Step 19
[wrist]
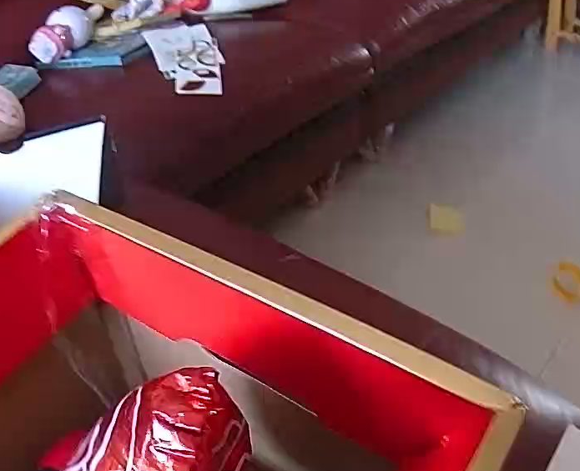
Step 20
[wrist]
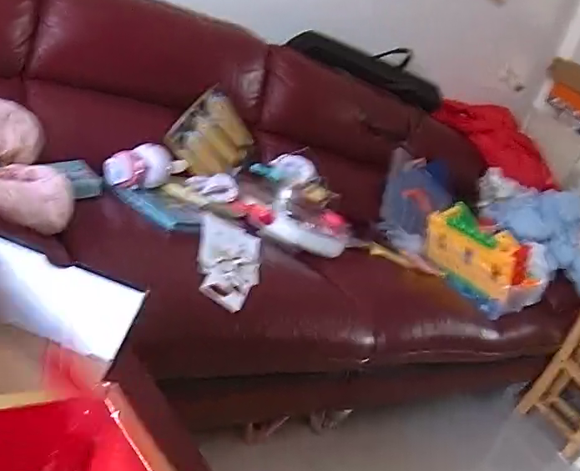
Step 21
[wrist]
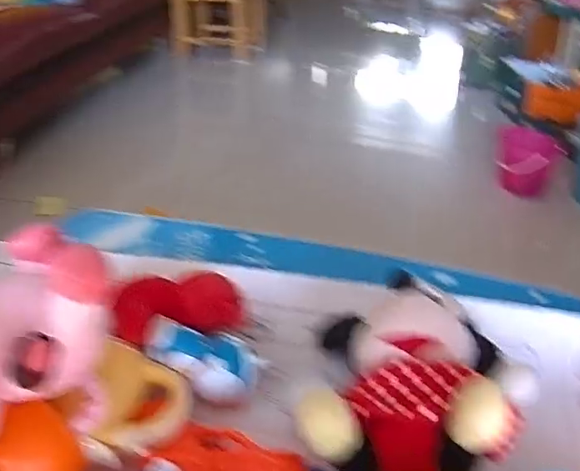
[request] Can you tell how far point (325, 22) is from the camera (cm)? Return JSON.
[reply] {"estimate_cm": 344}
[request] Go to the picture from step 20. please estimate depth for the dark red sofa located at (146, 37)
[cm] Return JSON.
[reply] {"estimate_cm": 149}
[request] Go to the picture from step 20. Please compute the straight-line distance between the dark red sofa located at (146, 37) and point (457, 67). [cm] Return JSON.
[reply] {"estimate_cm": 154}
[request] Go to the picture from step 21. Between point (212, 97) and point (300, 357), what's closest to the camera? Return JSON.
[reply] {"estimate": "point (300, 357)"}
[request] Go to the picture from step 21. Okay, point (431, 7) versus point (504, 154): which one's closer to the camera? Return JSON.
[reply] {"estimate": "point (504, 154)"}
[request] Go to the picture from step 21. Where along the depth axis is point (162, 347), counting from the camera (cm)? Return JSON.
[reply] {"estimate_cm": 41}
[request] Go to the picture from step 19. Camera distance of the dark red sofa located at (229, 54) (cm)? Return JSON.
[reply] {"estimate_cm": 121}
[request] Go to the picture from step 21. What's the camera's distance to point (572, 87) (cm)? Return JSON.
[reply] {"estimate_cm": 215}
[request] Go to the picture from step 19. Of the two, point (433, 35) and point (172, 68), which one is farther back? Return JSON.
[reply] {"estimate": "point (433, 35)"}
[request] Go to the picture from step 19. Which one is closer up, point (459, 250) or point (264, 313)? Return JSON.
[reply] {"estimate": "point (264, 313)"}
